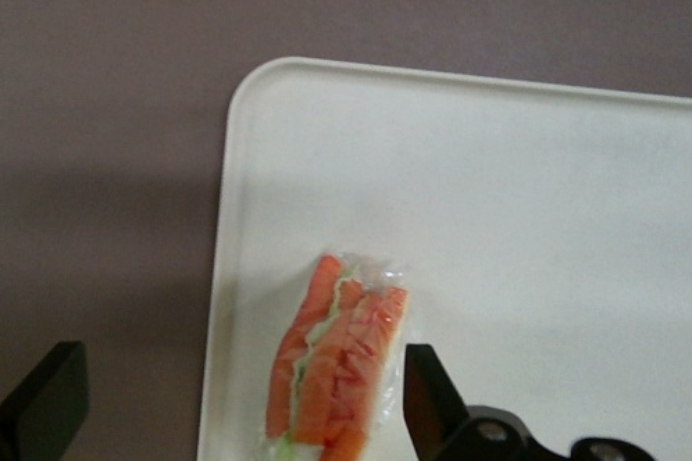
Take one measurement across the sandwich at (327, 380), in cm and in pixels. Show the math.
Actual size ≈ 4.6 cm
Endpoints: (272, 364), (377, 395)
Size in pixels = √((377 − 272)² + (395 − 364)²) = 109 px
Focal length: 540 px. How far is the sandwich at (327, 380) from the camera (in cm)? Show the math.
Distance from the camera = focal length × actual size / size in pixels = 540 × 4.6 / 109 = 22.8 cm
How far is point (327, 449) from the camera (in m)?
0.200
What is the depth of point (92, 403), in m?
0.312
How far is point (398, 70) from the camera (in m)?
0.281
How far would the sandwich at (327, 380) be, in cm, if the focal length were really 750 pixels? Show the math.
Distance from the camera = focal length × actual size / size in pixels = 750 × 4.6 / 109 = 31.7 cm
